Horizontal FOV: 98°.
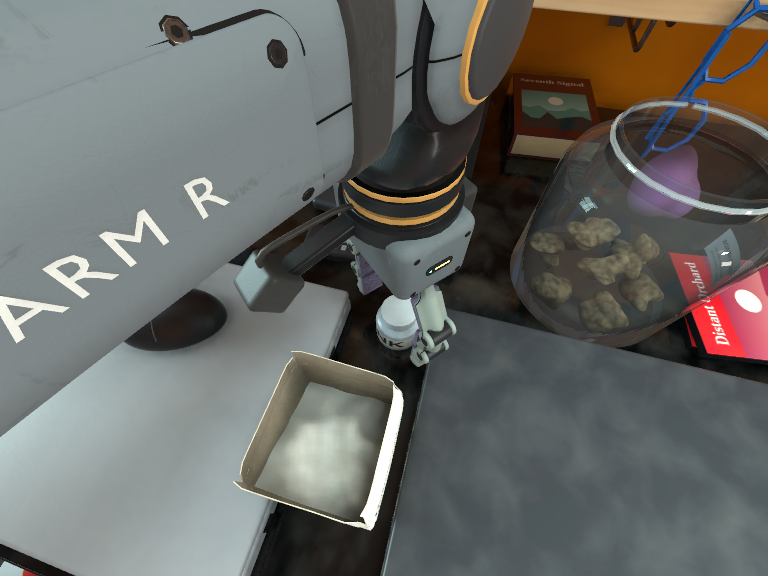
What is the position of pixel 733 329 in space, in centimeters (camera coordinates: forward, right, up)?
(34.0, 35.4, -4.2)

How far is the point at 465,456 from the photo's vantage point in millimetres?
276

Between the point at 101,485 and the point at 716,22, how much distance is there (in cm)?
59.7

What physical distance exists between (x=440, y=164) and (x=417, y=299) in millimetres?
106

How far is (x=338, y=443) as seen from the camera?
9.15 inches

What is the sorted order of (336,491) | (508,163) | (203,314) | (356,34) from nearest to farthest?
(356,34) → (336,491) → (203,314) → (508,163)

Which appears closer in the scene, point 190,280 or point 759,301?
point 190,280

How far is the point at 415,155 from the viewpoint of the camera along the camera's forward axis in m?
0.130

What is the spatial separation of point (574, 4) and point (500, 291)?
26.3 cm

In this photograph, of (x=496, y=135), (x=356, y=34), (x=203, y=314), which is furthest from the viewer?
(x=496, y=135)

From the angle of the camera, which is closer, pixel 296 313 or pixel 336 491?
pixel 336 491

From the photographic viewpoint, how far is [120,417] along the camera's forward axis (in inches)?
11.28

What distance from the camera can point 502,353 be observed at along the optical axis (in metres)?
0.322

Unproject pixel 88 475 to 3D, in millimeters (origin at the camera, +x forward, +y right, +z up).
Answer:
(264, -232, -147)

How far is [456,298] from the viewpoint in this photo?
38.6 cm

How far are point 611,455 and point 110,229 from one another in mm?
352

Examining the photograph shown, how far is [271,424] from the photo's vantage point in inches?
8.17

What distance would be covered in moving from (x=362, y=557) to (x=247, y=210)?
0.982 ft

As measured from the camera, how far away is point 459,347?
0.325m

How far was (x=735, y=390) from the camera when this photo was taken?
0.302 m

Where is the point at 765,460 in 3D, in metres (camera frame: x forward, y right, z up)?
(0.272, 0.310, -0.140)

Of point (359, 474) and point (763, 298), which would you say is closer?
point (359, 474)

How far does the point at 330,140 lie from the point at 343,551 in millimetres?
307
